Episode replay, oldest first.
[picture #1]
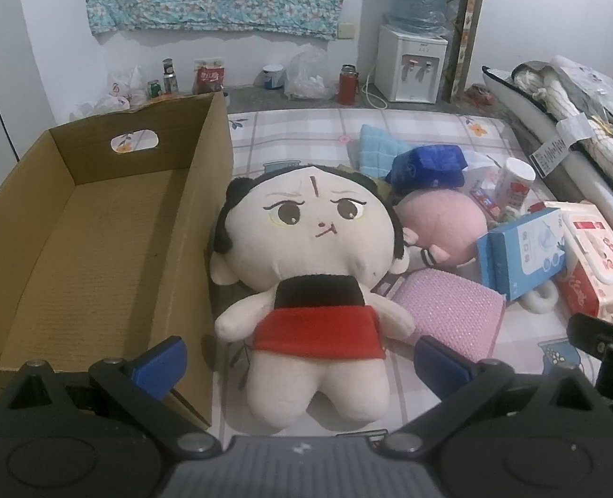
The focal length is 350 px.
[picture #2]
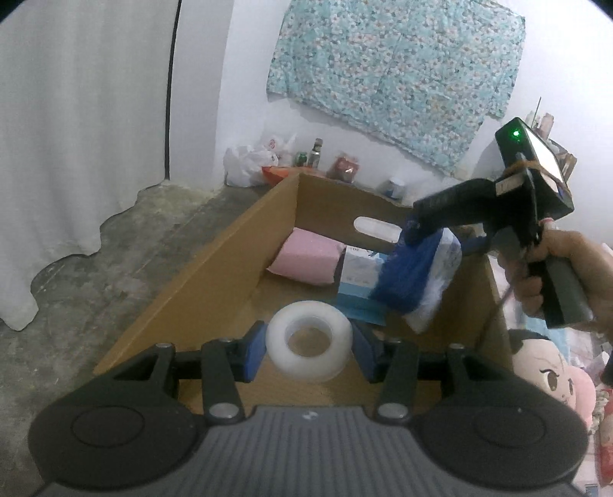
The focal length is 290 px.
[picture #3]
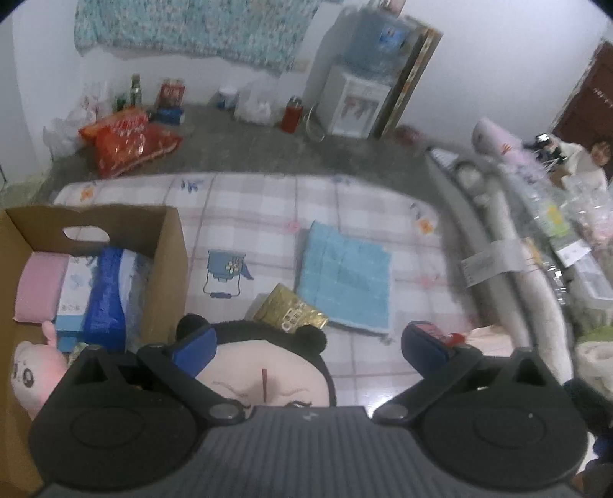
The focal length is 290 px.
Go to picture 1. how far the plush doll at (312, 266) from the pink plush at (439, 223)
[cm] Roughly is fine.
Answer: 15 centimetres.
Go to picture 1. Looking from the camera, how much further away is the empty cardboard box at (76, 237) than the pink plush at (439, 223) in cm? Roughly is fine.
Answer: 6 centimetres.
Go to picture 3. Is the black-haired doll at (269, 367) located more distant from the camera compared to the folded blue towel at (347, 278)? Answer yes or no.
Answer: No.
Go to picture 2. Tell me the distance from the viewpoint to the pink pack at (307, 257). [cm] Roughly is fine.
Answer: 41 centimetres.
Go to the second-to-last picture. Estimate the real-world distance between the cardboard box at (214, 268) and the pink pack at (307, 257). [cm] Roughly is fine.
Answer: 17 centimetres.
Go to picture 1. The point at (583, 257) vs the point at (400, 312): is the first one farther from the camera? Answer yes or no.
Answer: Yes.
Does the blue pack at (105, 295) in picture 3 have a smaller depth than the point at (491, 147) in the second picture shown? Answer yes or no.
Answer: Yes.
